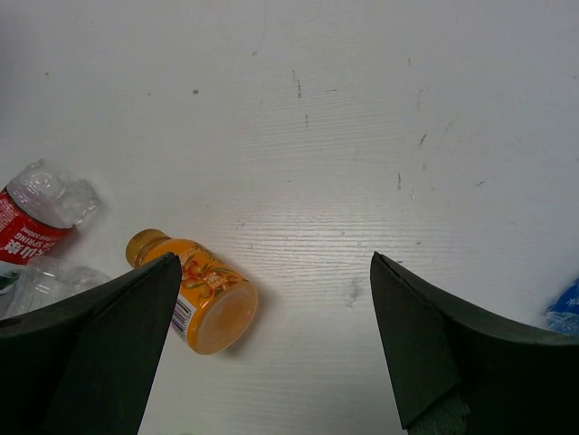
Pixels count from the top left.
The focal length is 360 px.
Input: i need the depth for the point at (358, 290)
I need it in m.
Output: 0.287
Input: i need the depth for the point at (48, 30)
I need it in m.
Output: 0.444
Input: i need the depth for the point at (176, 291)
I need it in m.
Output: 0.145
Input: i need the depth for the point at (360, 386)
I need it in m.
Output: 0.269
